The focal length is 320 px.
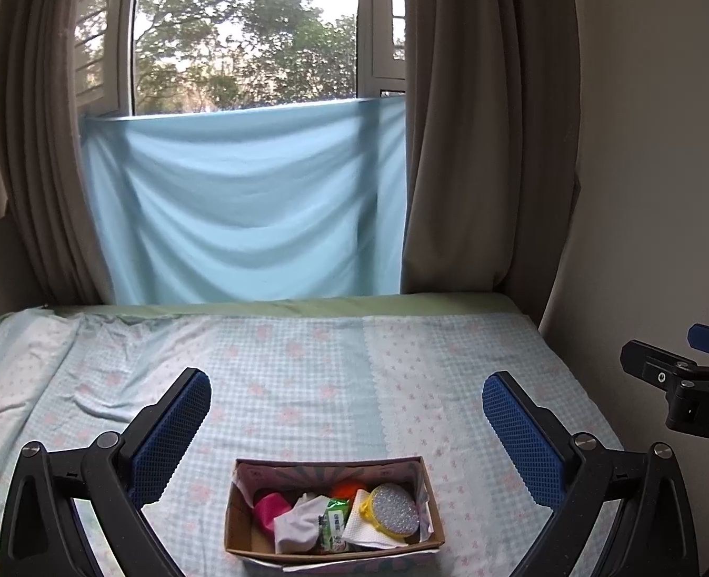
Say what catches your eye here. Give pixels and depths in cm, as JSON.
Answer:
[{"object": "soft printed cotton bedspread", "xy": [295, 378], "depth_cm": 77.3}, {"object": "white cloth", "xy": [299, 525], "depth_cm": 39.8}]

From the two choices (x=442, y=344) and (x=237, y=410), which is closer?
(x=237, y=410)

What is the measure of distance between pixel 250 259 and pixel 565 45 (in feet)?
4.519

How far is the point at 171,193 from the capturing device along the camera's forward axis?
1034mm

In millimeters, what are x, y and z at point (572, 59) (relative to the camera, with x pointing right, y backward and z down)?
(703, -657, -720)

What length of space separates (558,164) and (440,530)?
3.414 feet

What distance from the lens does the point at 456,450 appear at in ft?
1.949

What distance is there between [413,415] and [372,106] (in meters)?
0.946

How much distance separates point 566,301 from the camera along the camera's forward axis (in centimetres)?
96.9

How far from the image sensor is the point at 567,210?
899mm

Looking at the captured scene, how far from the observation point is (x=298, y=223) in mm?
1158

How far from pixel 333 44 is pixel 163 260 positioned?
1056 millimetres

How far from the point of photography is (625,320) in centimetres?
68.9

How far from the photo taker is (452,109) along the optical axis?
785mm

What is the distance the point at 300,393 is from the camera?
2.397 feet

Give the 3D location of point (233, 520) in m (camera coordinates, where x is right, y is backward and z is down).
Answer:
(-0.186, -0.385, 0.363)

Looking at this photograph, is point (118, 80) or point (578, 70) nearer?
point (578, 70)

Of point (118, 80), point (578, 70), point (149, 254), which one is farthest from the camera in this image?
point (149, 254)
